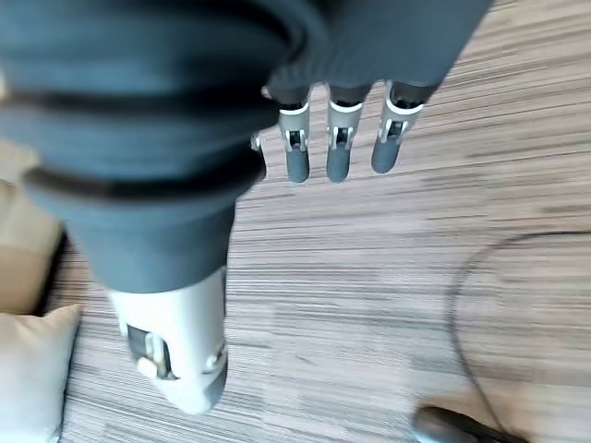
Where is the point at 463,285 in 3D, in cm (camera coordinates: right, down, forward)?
(34.8, 9.6, 56.8)

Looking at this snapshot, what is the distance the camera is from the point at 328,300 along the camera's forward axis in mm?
657

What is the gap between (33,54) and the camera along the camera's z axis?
0.039 meters

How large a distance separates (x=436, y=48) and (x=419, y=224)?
0.623m

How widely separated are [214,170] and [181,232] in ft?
0.046

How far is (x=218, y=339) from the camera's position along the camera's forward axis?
0.082 metres

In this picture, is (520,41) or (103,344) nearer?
(520,41)

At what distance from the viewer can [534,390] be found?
48.2 centimetres

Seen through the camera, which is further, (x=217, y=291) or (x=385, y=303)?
(x=385, y=303)

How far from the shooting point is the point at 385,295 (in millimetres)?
615

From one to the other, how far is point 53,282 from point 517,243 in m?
1.375

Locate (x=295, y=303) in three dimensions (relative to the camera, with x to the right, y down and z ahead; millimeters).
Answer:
(30, 157, 683)

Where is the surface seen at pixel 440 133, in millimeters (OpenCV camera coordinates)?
(362, -238, 679)

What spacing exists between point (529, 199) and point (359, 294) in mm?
376

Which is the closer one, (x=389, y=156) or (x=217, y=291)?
(x=217, y=291)

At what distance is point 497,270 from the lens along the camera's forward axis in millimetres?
555

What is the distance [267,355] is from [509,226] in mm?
566

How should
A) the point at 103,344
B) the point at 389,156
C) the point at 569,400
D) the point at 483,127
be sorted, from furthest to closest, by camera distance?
1. the point at 103,344
2. the point at 483,127
3. the point at 569,400
4. the point at 389,156

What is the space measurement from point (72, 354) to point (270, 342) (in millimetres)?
673

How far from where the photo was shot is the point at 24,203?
95.1 centimetres

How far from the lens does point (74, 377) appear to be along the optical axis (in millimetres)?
867

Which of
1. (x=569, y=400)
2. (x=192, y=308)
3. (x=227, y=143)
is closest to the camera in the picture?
(x=227, y=143)

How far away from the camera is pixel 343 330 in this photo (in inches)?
24.58
